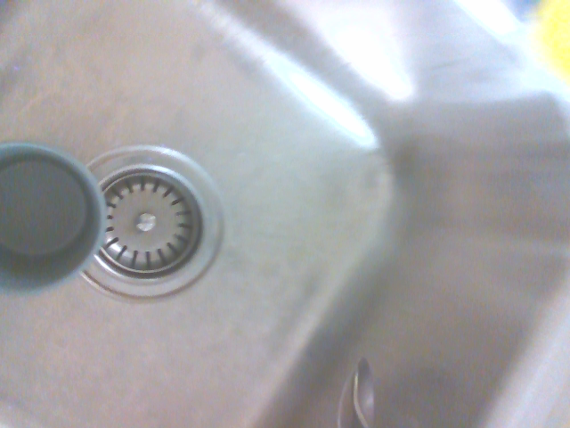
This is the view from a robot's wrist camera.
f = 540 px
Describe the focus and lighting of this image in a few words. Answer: Blurry, with bright glare
Distance between the surface at [222, 308] and the round drain located at [149, 222] please
(in centimeters) Leave out the unit. Answer: 8.8
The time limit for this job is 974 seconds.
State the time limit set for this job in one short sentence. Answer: The time limit is 974 seconds.
Give me the range from the camera to the surface at [370, 278]. (in centimeters) Leave out the unit. Answer: 45.0
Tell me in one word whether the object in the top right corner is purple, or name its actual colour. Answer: Yellow
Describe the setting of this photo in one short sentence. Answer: This is the inside of a metal sink.
